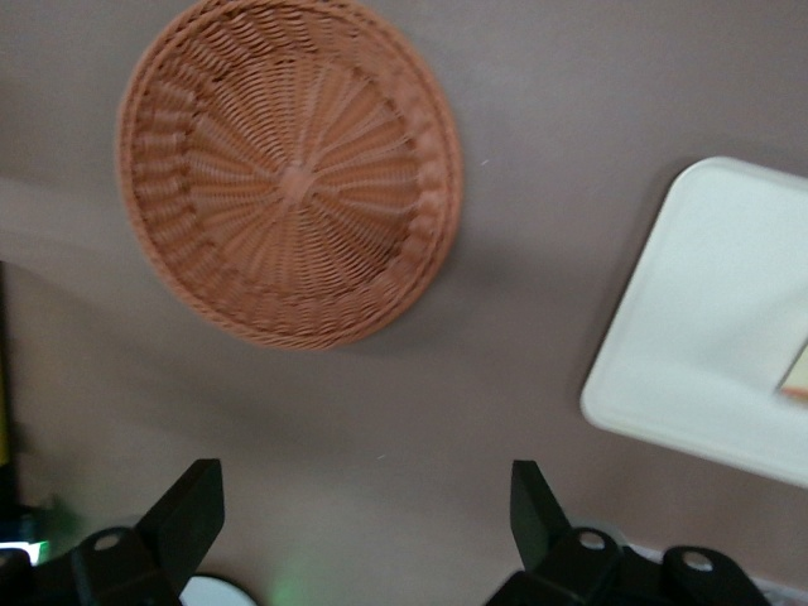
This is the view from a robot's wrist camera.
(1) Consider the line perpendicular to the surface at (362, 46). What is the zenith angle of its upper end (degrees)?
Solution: Approximately 57°.
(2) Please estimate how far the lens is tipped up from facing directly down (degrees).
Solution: Approximately 19°.
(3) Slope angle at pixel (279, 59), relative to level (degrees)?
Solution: Approximately 1°.
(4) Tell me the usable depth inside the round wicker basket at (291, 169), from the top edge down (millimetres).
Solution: Approximately 45 millimetres.
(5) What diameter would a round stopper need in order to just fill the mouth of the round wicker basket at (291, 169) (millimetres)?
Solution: Approximately 273 millimetres.
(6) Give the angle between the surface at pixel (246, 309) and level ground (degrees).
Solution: Approximately 60°.
